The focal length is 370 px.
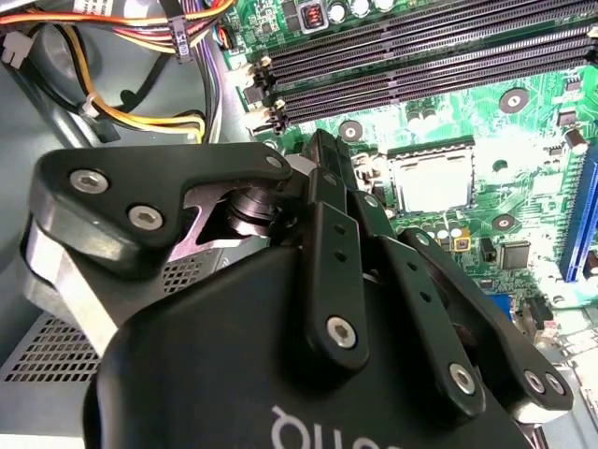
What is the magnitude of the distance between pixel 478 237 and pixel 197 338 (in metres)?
0.21

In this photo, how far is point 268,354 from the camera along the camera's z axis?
0.07 m

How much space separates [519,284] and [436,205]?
0.324ft

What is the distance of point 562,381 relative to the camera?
0.317 ft

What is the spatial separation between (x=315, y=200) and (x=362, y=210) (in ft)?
0.07

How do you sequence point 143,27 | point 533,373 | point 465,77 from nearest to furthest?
point 533,373, point 143,27, point 465,77

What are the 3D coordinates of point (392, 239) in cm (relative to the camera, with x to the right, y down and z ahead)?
(2.9, 0.5, 11.3)

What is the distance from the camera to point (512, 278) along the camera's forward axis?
24.4 centimetres

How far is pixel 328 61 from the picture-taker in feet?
0.53

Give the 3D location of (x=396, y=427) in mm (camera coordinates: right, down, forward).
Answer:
(18, 36, 65)

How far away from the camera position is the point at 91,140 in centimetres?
22.3

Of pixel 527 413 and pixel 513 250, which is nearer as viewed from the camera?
pixel 527 413

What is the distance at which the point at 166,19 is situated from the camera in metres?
0.13

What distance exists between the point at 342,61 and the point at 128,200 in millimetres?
121

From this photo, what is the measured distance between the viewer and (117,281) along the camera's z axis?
7.3 cm

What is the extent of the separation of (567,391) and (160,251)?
10.6 cm

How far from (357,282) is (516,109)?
0.457 feet

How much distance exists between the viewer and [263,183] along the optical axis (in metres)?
0.11

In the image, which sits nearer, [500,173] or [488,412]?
[488,412]

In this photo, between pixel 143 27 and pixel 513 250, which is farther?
pixel 513 250

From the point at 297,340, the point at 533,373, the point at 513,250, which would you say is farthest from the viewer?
the point at 513,250

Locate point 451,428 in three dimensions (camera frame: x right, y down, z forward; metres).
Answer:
(0.029, 0.039, 0.070)

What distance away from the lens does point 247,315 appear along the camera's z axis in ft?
0.23
